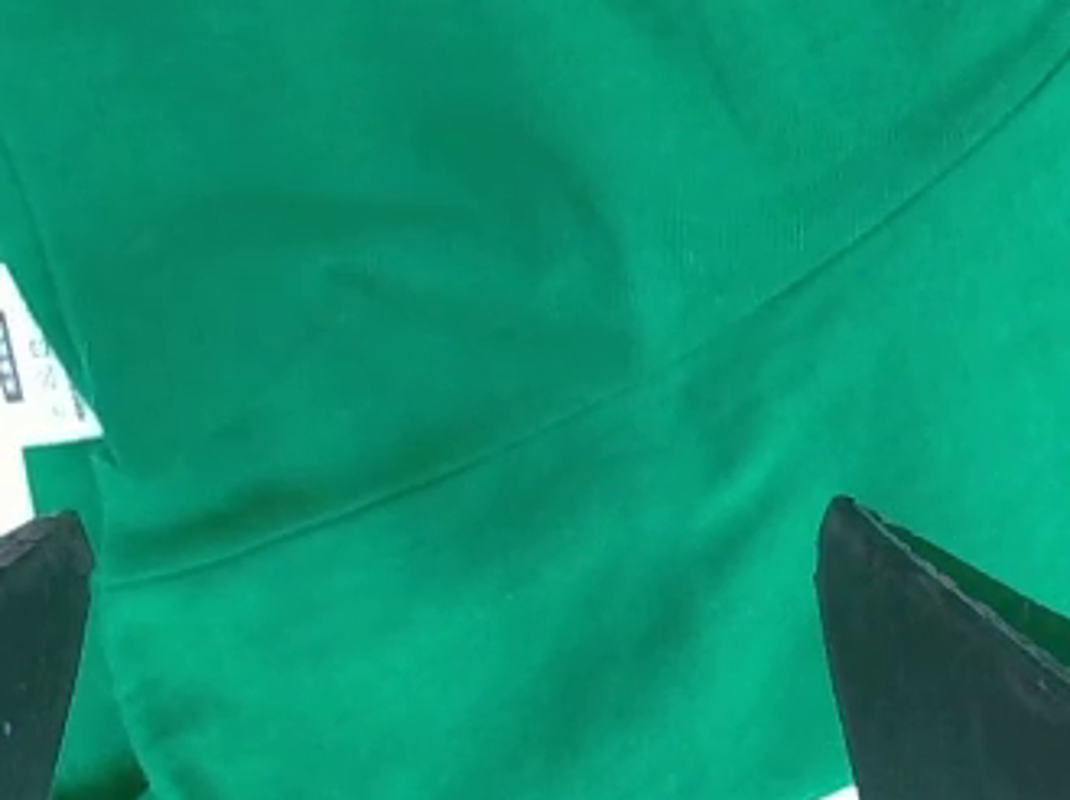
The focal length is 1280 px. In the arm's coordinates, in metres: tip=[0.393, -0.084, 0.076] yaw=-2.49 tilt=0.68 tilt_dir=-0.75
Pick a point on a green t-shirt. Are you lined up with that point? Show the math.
Green t-shirt: pixel (567, 89)
Where the gripper would land, going straight down: (496, 434)
Error right in the picture ≈ 0.011 m
Error up in the picture ≈ 0.052 m
Picture right, in the arm's axes = (cos(yaw), sin(yaw)) = (cos(-2.49), sin(-2.49)) = (-0.795, -0.606)
Picture up, in the arm's axes = (-sin(yaw), cos(yaw)) = (0.606, -0.795)
Move = error right × picture right + error up × picture up = 0.011 × (-0.795, -0.606) + 0.052 × (0.606, -0.795) = (0.023, -0.048) m
Target = tip + move = (0.393, -0.084) + (0.023, -0.048) = (0.416, -0.132) m
Distance to move = √(0.023² + (-0.048)²) = 0.053 m
Lined up (within 0.02 m)? 0.053 ≥ 0.02, so no
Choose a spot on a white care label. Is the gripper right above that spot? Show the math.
White care label: pixel (47, 414)
Where the gripper would land, going straight down: (496, 434)
Error right in the picture ≈ -0.079 m
Error up in the picture ≈ -0.001 m
Picture right, in the arm's axes = (cos(yaw), sin(yaw)) = (cos(-2.49), sin(-2.49)) = (-0.795, -0.606)
Picture up, in the arm's axes = (-sin(yaw), cos(yaw)) = (0.606, -0.795)
Move = error right × picture right + error up × picture up = -0.079 × (-0.795, -0.606) + (-0.001) × (0.606, -0.795) = (0.062, 0.049) m
Target = tip + move = (0.393, -0.084) + (0.062, 0.049) = (0.455, -0.035) m
Distance to move = √(0.062² + 0.049²) = 0.079 m
Lined up (within 0.02 m)? 0.079 ≥ 0.02, so no
